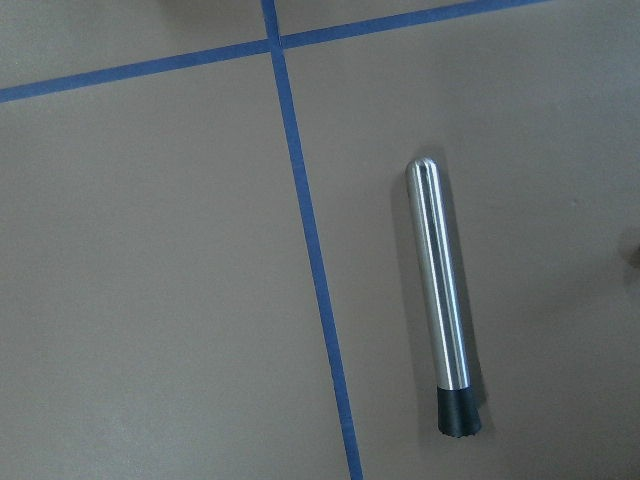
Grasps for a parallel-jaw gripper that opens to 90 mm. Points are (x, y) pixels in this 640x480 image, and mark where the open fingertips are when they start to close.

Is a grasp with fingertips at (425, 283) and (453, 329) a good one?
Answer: No

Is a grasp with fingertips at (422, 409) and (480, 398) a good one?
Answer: No

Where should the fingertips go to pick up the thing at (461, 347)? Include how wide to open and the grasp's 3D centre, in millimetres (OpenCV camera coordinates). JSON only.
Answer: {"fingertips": [[408, 299], [467, 290]], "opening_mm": 46, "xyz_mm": [91, 40, 359]}

